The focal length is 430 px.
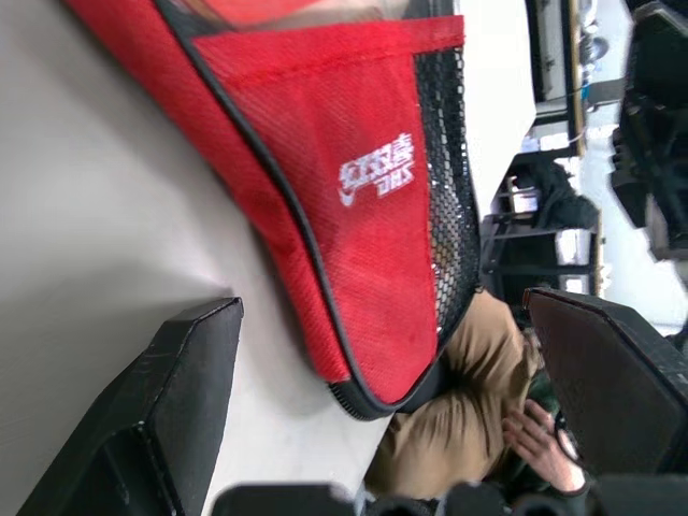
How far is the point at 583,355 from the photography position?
0.08 m

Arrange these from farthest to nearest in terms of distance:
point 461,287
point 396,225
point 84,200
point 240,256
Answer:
point 461,287, point 396,225, point 240,256, point 84,200

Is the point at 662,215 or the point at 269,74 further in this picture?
the point at 662,215

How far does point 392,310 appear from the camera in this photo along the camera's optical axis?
6.25 inches

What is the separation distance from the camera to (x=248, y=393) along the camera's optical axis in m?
0.12

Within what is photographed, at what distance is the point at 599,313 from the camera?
77mm

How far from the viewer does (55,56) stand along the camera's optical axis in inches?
2.80

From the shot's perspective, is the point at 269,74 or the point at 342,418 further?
the point at 342,418

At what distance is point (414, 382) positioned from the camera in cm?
18.8

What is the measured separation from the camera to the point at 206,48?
0.08 metres

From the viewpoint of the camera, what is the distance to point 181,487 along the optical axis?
0.215 feet

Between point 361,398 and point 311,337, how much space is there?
3.9cm

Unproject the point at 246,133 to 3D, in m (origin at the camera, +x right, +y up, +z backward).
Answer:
(-0.020, 0.026, -0.088)

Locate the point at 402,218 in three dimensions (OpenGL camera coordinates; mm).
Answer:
(21, 15, -156)

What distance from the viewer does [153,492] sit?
61 millimetres

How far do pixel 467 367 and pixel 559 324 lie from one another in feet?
2.77

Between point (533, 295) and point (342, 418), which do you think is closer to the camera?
point (533, 295)

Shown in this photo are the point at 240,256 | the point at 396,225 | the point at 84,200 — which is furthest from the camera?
the point at 396,225

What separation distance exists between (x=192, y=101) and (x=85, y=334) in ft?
0.16

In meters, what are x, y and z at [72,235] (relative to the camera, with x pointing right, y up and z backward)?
(-0.050, 0.004, -0.076)

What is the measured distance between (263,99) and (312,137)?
0.057 feet

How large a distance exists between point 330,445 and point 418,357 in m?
0.05

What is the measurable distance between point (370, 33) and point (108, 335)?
0.11m
